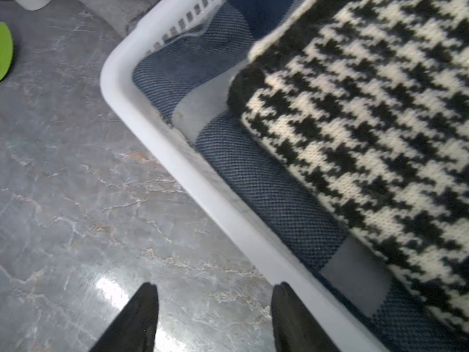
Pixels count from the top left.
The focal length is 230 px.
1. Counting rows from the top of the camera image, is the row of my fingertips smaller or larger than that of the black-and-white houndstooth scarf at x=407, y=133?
larger
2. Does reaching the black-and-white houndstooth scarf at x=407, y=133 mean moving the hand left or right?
right
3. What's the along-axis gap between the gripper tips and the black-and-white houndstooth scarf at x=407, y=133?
6.4 cm
